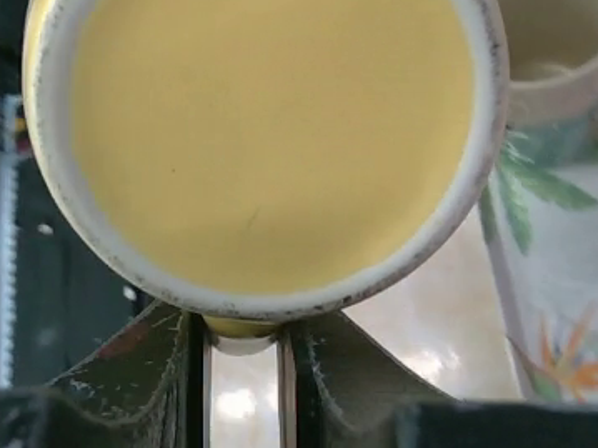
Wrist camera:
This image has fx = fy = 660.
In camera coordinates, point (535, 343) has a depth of 15.6 inches.
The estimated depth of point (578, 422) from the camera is 1.4 inches.
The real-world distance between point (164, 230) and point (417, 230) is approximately 1.3 inches.
